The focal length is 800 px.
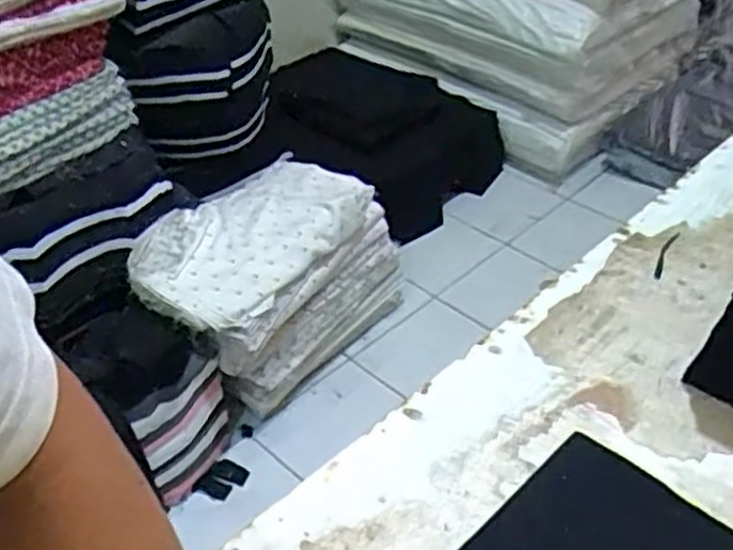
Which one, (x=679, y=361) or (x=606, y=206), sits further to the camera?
(x=606, y=206)

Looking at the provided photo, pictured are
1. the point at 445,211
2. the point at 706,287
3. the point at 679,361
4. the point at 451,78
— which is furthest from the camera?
the point at 451,78

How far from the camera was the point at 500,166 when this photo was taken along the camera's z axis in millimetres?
2358

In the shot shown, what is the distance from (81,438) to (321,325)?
135.7 centimetres

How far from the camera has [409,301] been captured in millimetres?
1922

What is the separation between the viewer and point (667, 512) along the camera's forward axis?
1.739 ft

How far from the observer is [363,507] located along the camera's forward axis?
22.29 inches

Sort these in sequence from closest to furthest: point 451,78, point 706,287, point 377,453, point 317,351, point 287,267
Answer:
point 377,453 → point 706,287 → point 287,267 → point 317,351 → point 451,78

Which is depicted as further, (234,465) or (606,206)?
(606,206)

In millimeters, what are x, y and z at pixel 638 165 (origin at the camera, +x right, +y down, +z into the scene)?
(732, -298, 2202)

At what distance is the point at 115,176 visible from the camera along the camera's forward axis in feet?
5.157

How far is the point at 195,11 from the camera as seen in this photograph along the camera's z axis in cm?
181.1

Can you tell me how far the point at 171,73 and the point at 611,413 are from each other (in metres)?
1.440

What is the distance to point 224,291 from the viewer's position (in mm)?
1469

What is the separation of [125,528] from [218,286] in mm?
1183

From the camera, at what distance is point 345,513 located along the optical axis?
1.835 ft

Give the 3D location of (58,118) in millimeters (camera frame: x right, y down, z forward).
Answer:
(-598, -304, 1498)

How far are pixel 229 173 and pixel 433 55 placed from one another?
75.0 centimetres

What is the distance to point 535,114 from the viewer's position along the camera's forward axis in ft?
7.646

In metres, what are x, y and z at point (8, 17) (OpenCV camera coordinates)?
(-0.646, -0.463, 1.379)

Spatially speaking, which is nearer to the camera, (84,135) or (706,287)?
(706,287)

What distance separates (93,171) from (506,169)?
123.3 centimetres

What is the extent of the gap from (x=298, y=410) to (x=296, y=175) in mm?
517
